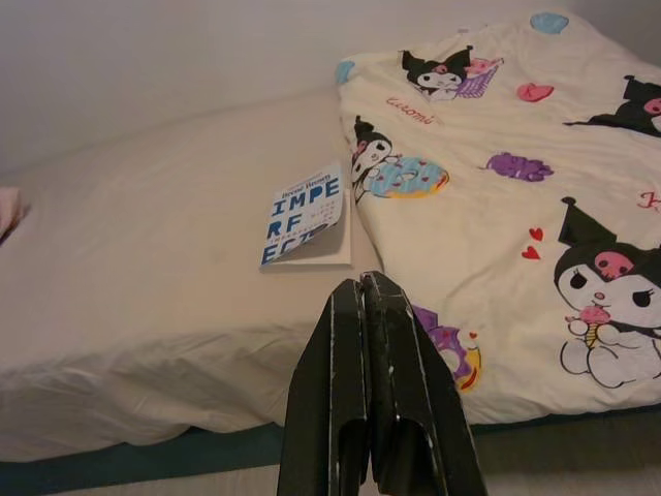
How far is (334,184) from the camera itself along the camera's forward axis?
0.70m

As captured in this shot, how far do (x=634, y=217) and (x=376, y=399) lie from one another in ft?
2.11

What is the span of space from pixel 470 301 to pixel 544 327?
8.9 cm

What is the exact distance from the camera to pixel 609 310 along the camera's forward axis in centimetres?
48.7

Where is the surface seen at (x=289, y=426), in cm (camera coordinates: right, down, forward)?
(-0.7, 2.8, 6.7)

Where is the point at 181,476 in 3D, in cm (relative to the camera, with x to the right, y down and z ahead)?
(-32.0, 47.8, 88.4)

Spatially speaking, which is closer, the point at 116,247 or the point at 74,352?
the point at 74,352

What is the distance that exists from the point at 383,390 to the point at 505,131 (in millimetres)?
852

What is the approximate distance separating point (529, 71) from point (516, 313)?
69.4 cm

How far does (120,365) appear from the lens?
0.61 meters

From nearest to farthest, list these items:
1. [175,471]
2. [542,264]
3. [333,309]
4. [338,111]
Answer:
[333,309]
[542,264]
[175,471]
[338,111]

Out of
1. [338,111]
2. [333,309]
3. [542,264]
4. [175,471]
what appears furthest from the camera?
[338,111]

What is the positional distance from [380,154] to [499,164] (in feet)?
0.68

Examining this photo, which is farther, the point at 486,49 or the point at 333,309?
the point at 486,49

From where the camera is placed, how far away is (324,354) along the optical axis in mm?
77

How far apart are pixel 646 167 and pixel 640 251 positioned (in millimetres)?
210

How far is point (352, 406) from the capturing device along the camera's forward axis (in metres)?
0.07

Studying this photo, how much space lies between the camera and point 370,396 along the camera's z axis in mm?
71

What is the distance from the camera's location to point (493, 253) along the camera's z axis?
0.56 meters

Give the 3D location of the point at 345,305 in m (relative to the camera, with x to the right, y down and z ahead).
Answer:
(0.003, 0.012, 0.088)

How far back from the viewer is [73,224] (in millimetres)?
902

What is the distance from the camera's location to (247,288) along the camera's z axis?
638mm

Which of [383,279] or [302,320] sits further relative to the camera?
[302,320]
